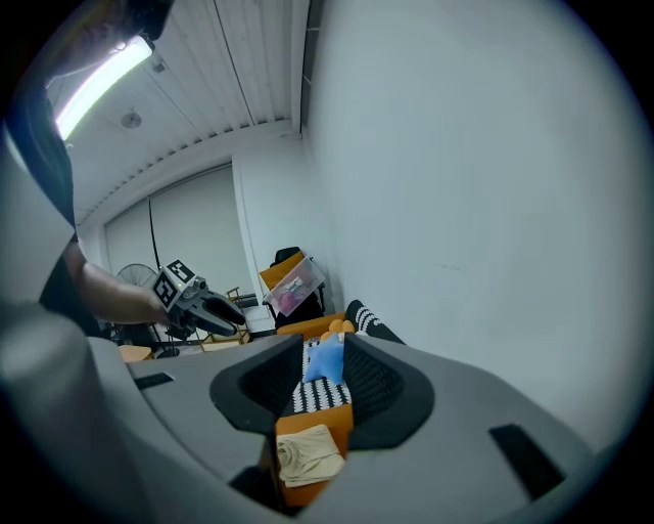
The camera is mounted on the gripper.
Q: depth of the spot at pixel [379, 178]
A: About 0.59 meters.
Q: Is the spot at pixel [322, 139] less than 1.9 meters out from the lens? Return a boolean.
A: true
Q: Is it the case that the spot at pixel [233, 275] is closer to the camera than the spot at pixel [314, 364]? Return a boolean.
A: false
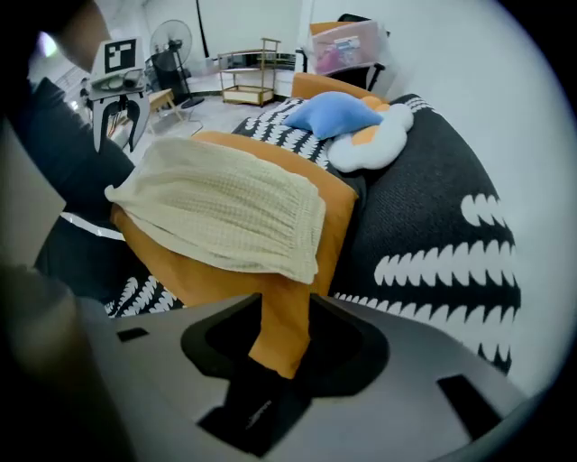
Q: depth of the white pillow @ [369, 149]
A: About 0.32 meters.
Q: Is the orange cushion @ [288, 316] less than 0.3 meters out from the lens? Return a boolean.
A: true
Q: Is it the case that the blue pillow @ [338, 113] is closer to the camera than the spot at pixel [267, 309]? Return a boolean.
A: false
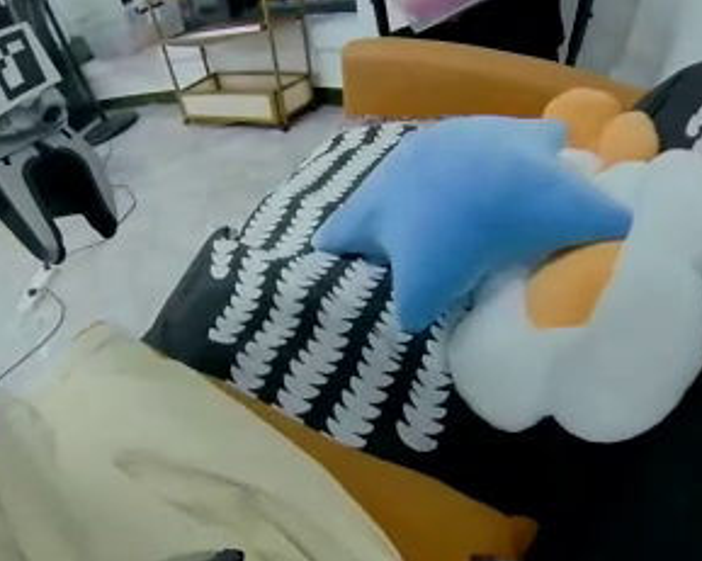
Q: depth of the spot at pixel [132, 513]
A: About 0.18 meters.
Q: Is the spot at pixel [151, 428] less than 0.5 meters out from the lens? Return a boolean.
A: true
Q: Is it the case that the spot at pixel [428, 523] is closer to the camera than the spot at pixel [261, 309]? Return a boolean.
A: true
